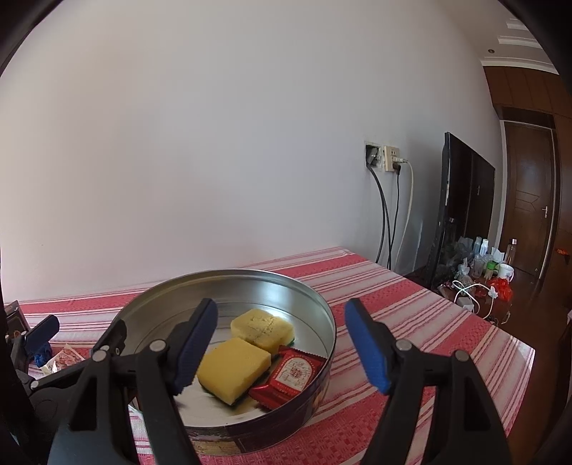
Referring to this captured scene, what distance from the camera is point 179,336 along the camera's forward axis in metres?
0.078

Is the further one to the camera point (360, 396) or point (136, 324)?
point (136, 324)

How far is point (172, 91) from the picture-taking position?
332 mm

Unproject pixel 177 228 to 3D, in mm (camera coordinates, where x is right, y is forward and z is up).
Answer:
(-220, 429, 35)

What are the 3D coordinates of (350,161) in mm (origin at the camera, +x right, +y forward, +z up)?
(200, 570, 235)

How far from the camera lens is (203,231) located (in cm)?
45.8

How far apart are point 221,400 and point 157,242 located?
1.159ft

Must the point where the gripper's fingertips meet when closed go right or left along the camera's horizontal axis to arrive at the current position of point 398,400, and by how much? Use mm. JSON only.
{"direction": "right", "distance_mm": 31}

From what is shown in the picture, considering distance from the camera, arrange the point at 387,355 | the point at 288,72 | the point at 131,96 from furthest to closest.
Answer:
the point at 288,72
the point at 131,96
the point at 387,355

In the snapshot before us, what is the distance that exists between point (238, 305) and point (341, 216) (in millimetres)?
399

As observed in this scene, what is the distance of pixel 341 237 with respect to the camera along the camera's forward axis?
2.061 ft

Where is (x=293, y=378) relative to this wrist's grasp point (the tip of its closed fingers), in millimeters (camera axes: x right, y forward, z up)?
(11, 55, -93)

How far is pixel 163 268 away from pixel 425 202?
0.990 meters

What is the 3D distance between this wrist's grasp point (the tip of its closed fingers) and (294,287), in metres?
0.183

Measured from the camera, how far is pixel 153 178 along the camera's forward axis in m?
0.377

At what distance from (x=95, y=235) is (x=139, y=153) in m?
0.200

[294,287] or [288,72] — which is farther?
[288,72]

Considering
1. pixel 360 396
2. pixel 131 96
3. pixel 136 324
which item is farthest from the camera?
pixel 131 96

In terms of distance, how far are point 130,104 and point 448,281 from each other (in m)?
1.176

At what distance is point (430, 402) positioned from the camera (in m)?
0.150

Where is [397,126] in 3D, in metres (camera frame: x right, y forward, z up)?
(0.413, 0.611, 0.416)

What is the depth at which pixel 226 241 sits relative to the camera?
0.488m

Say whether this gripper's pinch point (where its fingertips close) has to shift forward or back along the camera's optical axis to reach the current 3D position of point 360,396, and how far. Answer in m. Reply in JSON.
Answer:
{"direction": "forward", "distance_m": 0.052}

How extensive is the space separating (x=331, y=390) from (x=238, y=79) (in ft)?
1.893

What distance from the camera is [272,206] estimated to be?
0.511 metres

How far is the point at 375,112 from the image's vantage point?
0.558 meters

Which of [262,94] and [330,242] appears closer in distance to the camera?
[262,94]
